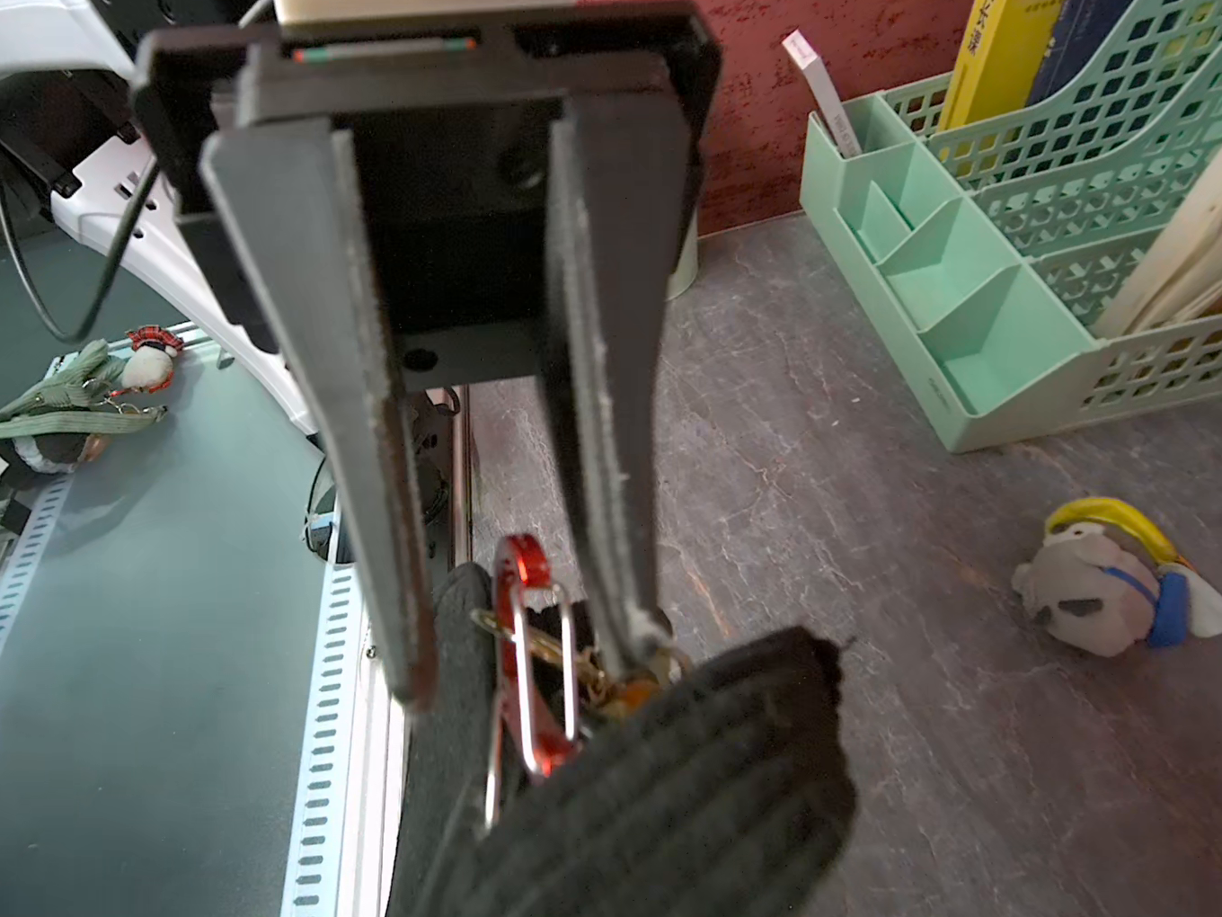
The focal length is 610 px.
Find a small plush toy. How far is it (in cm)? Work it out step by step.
Pixel: (1111, 590)
Edges: (1071, 645), (1172, 543)
Apparent span = √((1172 − 1071)² + (645 − 543)²) = 144 px
True span ≈ 8.2 cm
Depth = focal length × true span / apparent span = 610 × 8.2 / 144 = 34.7 cm
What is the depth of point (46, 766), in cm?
50.2
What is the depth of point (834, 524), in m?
0.455
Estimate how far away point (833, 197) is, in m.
0.570
